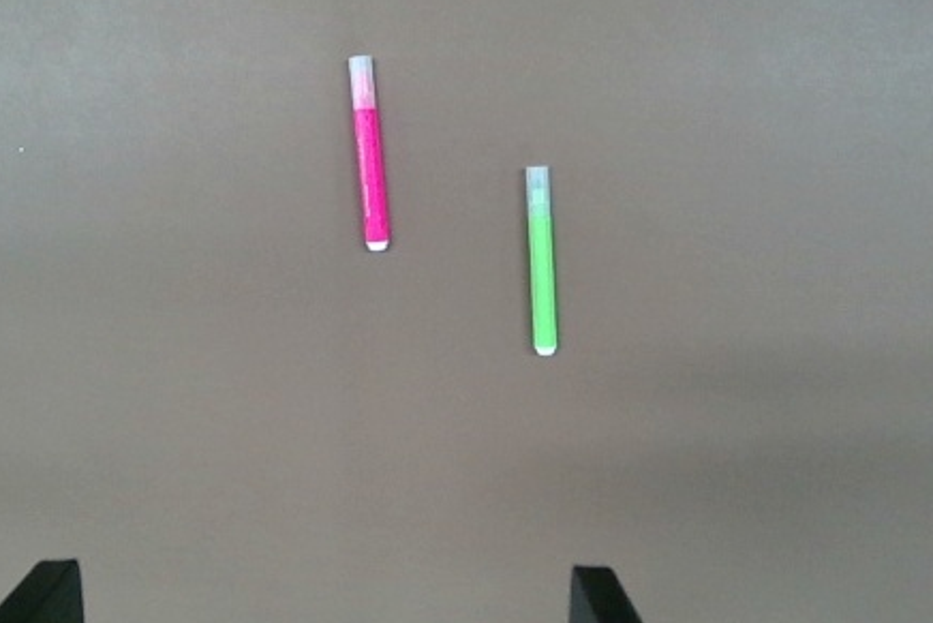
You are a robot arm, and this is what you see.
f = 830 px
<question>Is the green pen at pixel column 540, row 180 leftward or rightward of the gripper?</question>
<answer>right</answer>
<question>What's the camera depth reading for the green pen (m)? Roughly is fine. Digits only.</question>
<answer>0.57</answer>
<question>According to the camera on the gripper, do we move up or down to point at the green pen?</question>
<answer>up</answer>
